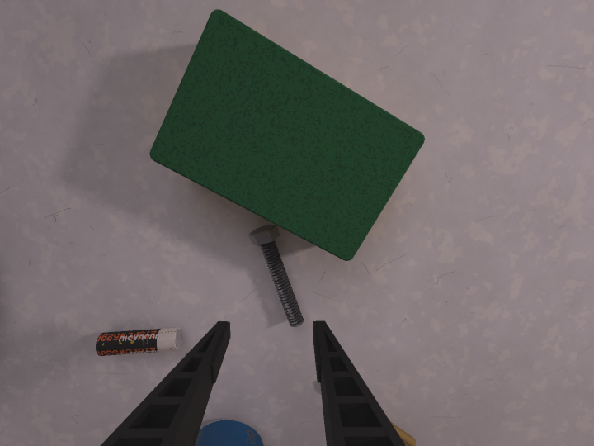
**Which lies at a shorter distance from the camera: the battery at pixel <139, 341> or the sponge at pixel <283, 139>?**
When the battery at pixel <139, 341> and the sponge at pixel <283, 139> are compared by distance to the camera, the closer is the sponge.

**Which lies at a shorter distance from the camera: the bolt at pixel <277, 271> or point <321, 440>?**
When the bolt at pixel <277, 271> and point <321, 440> are compared by distance to the camera, the closer is the bolt at pixel <277, 271>.

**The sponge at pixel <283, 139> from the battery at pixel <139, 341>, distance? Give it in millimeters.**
The Euclidean distance from the sponge at pixel <283, 139> to the battery at pixel <139, 341> measures 156 mm.

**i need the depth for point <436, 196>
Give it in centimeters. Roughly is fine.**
Point <436, 196> appears at a camera distance of 20 cm.

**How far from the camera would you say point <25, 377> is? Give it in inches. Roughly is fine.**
In camera coordinates, point <25, 377> has a depth of 9 in.

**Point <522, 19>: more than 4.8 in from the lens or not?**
yes

